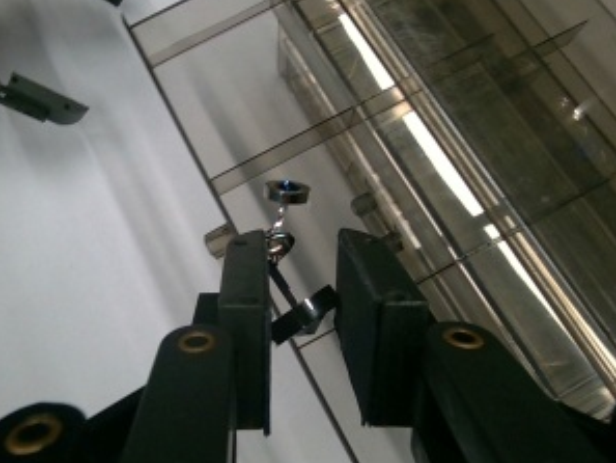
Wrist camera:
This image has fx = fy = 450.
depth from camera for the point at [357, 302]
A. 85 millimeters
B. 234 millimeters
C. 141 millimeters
A
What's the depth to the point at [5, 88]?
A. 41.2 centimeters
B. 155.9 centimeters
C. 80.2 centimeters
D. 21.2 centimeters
D
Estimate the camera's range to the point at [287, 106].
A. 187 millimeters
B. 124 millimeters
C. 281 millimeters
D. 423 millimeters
C
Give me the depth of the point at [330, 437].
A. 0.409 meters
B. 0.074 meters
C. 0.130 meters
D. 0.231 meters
D
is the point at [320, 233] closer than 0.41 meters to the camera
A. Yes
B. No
A
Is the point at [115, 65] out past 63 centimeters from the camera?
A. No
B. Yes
A
